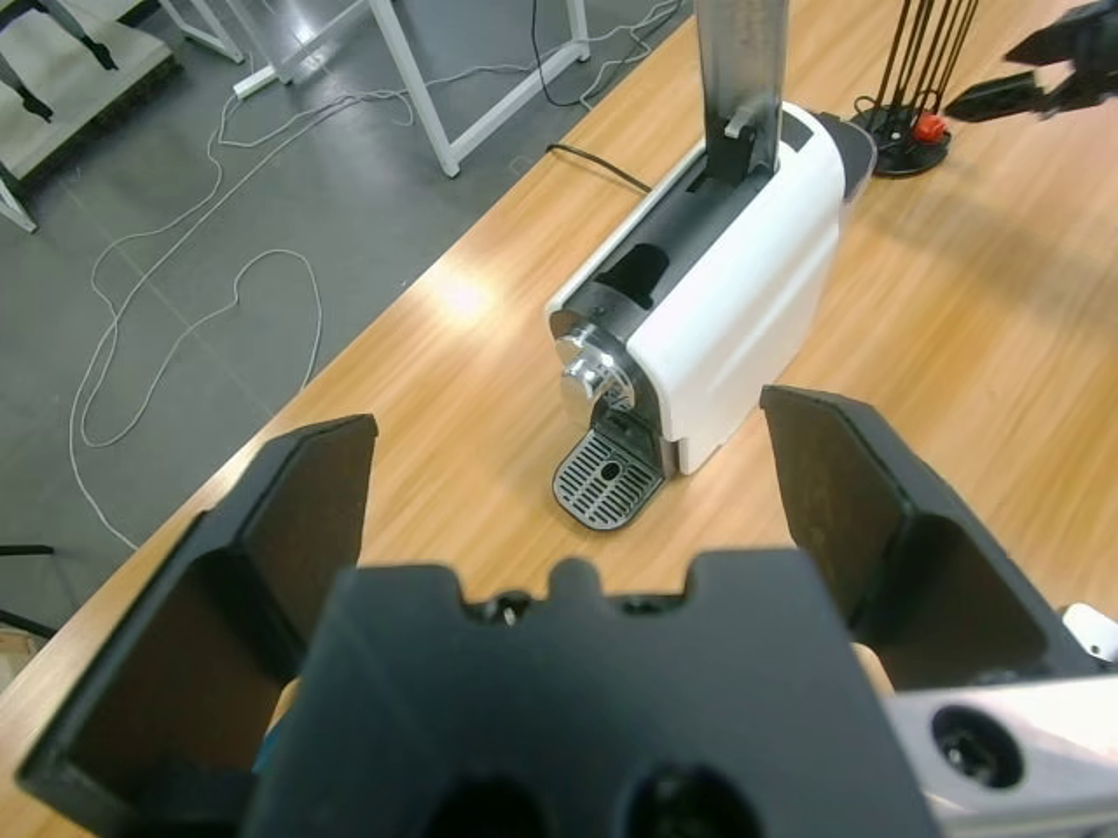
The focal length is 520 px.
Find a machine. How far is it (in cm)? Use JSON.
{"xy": [689, 309], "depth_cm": 29.0}
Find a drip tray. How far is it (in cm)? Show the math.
Pixel: (603, 484)
Edges: (569, 456), (639, 512)
Size in the image = √((639 - 569)² + (512 - 456)²) = 90 px
Physical size ≈ 8.1 cm
Depth = focal length × physical size / size in the image = 520 × 8.1 / 90 = 46.8 cm
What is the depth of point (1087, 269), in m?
0.465
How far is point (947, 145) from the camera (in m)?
0.540
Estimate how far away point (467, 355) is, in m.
0.575
